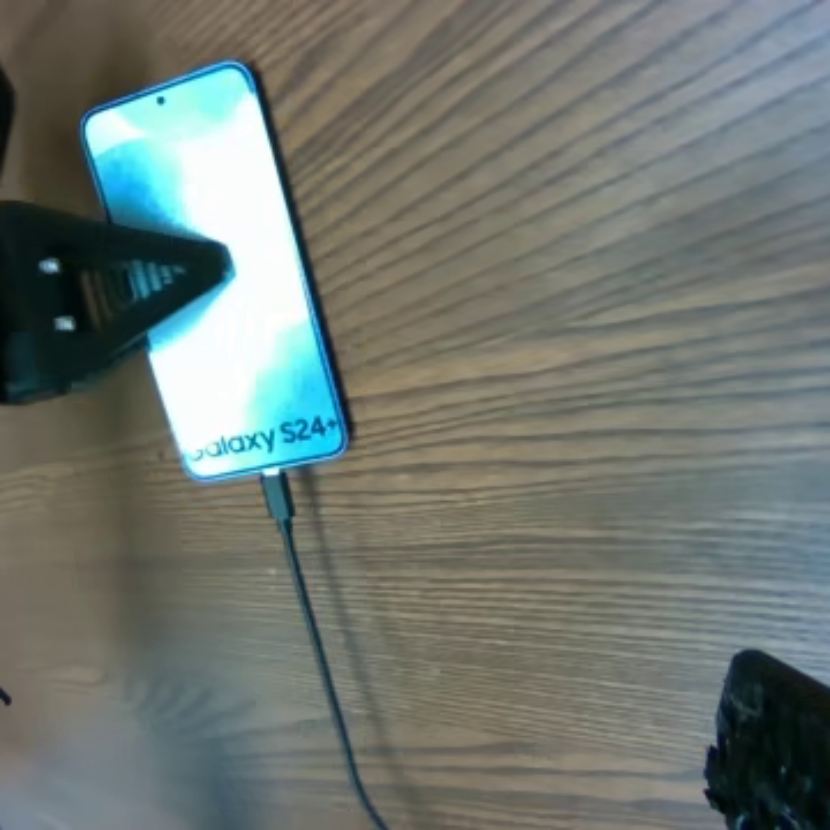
To be in line with the phone at column 178, row 139, the fingertips should slide 7.4 centimetres to the left.
Along the gripper's pointing direction, the phone at column 178, row 139 lies ahead of the fingertips by 24.5 centimetres.
In the wrist view, the vertical jog that puts the tool tip in line with the phone at column 178, row 139 is 4.6 centimetres up.
